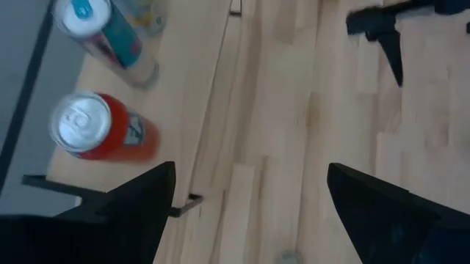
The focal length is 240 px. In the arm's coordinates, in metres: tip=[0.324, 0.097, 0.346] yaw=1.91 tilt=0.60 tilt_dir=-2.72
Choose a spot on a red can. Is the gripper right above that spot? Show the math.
Red can: pixel (99, 126)
Going straight down, the gripper lands at: (253, 190)
Error right in the picture ≈ -0.135 m
Error up in the picture ≈ 0.050 m
Picture right, in the arm's axes = (cos(yaw), sin(yaw)) = (cos(1.91), sin(1.91)) = (-0.333, 0.943)
Picture up, in the arm's axes = (-sin(yaw), cos(yaw)) = (-0.943, -0.333)
Move = error right * picture right + error up * picture up = -0.135 * (-0.333, 0.943) + 0.050 * (-0.943, -0.333) = (-0.002, -0.144) m
Target = tip + move = (0.324, 0.097) + (-0.002, -0.144) = (0.322, -0.047) m
Distance to move = sqrt((-0.002)^2 + (-0.144)^2) = 0.144 m
Lined up (within 0.02 m)? 0.144 >= 0.02, so no
